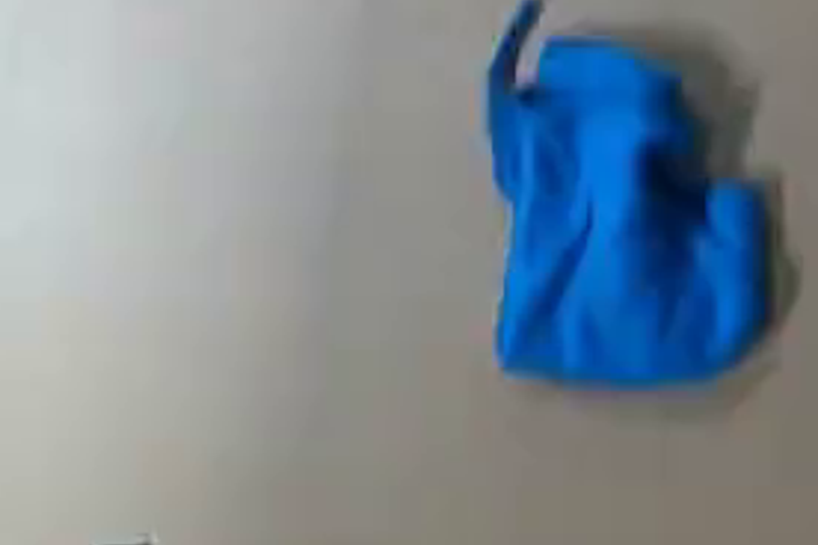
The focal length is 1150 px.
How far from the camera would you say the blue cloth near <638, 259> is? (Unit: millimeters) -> Looks like 469 millimeters.
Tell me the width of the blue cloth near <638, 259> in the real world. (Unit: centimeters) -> Probably around 10.0 centimeters.
